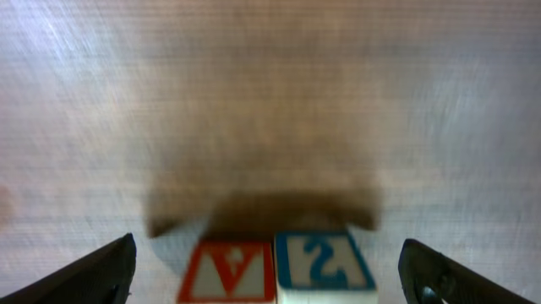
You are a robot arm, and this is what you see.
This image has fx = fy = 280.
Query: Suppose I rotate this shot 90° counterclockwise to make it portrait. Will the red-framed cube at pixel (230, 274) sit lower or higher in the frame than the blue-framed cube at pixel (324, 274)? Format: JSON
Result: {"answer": "lower"}
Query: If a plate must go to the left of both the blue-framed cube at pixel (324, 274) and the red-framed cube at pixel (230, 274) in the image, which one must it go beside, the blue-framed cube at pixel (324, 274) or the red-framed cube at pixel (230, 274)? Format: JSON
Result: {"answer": "the red-framed cube"}
